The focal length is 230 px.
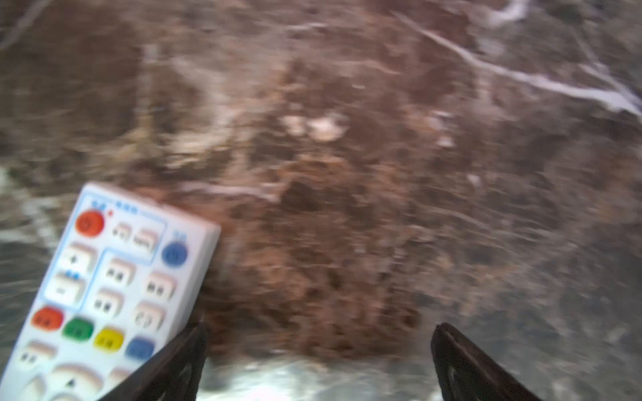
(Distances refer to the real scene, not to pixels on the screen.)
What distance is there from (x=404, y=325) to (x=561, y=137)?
11.7 cm

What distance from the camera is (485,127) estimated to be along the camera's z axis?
0.109m

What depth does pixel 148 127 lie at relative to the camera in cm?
9.8

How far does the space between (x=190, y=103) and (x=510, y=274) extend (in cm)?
16.7

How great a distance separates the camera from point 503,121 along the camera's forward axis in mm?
110

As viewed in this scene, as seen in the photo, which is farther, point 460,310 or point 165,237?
point 460,310

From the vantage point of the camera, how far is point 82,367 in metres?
0.081

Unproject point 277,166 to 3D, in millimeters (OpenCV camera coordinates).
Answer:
(-19, -18, 102)

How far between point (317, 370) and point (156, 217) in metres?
0.091

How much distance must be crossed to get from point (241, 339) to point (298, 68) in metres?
0.117

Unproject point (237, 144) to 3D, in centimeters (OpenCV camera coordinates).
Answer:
(-3.6, -2.7, 10.1)

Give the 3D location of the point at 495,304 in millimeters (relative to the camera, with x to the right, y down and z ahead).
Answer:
(85, 43, 107)

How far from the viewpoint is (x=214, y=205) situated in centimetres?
10.0

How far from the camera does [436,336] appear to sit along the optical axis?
0.090m

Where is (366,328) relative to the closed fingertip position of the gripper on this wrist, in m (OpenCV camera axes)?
(0.023, 0.001, 0.009)

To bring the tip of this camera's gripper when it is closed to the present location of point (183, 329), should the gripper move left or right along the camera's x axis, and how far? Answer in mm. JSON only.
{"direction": "left", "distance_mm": 55}

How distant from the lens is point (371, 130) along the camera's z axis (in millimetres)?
105

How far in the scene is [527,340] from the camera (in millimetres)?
108

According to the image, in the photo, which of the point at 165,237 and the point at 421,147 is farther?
the point at 421,147

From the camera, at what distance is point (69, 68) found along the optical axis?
9.7 centimetres

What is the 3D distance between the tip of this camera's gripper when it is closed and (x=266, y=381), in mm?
31

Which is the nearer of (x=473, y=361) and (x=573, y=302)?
(x=473, y=361)

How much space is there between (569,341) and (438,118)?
12.1 centimetres

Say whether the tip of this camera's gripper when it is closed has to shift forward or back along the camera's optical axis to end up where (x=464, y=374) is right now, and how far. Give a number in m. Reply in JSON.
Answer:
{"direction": "back", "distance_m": 0.022}

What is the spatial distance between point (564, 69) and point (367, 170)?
111mm
